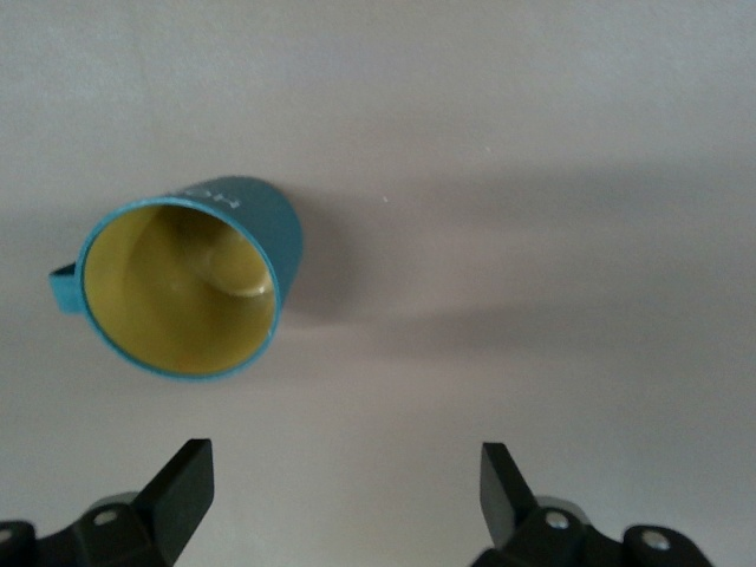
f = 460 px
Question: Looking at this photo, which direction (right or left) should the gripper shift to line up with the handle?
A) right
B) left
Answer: B

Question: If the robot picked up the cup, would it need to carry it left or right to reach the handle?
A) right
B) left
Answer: B

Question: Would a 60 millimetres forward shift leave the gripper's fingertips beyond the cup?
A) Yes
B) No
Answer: B

